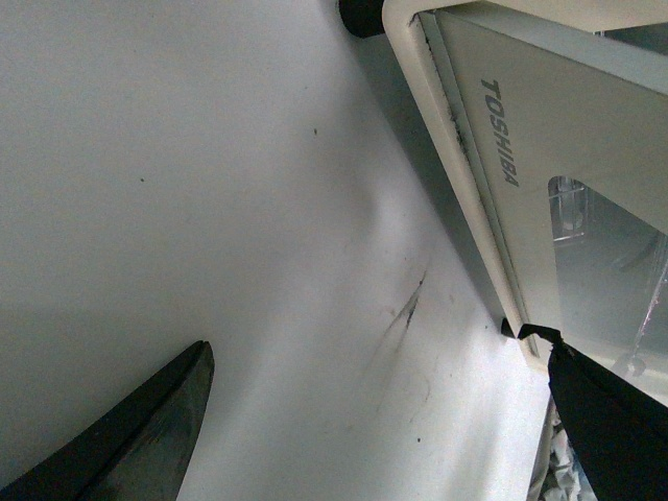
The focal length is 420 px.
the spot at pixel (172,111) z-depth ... 85 mm
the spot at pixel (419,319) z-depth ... 203 mm
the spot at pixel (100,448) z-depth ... 67 mm
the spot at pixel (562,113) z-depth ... 96 mm
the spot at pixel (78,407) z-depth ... 79 mm
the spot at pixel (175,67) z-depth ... 84 mm
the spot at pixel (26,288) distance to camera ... 69 mm
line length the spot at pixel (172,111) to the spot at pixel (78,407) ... 61 mm
